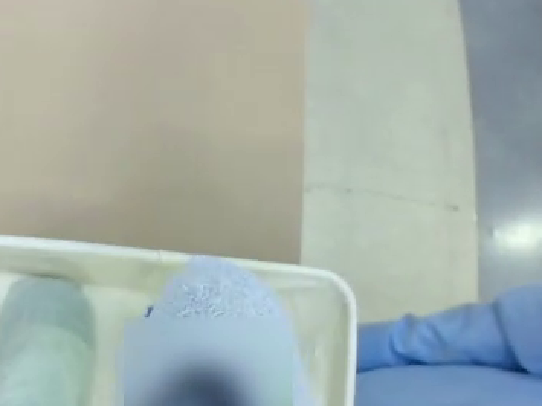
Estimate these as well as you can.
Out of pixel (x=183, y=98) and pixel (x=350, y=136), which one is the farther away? pixel (x=350, y=136)
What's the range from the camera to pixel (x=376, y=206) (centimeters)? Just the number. 165.6
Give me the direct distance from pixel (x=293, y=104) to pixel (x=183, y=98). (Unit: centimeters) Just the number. 11.6
